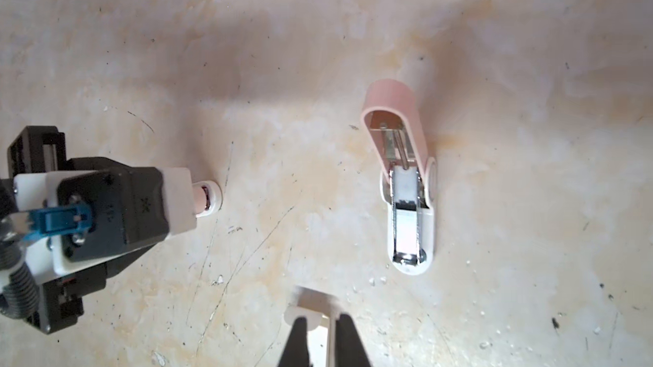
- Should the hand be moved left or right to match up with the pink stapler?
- right
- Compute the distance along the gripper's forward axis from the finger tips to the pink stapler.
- 0.074 meters
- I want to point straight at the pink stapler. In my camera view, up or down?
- up
